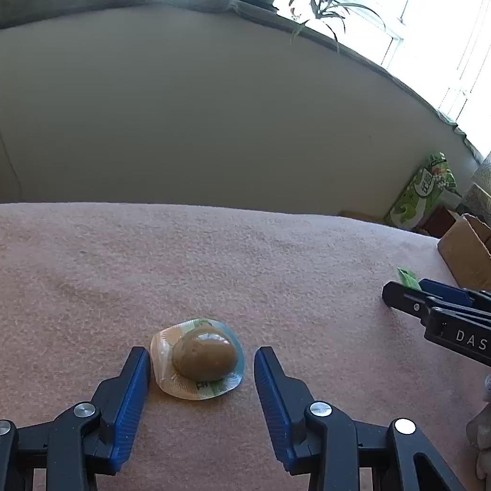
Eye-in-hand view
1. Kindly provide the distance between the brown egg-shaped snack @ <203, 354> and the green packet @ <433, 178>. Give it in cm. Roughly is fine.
91 centimetres
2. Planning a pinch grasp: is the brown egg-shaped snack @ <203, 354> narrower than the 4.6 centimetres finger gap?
Yes
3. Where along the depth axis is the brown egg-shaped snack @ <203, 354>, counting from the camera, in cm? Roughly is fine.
12 centimetres
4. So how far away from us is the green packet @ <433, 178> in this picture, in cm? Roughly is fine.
63 centimetres
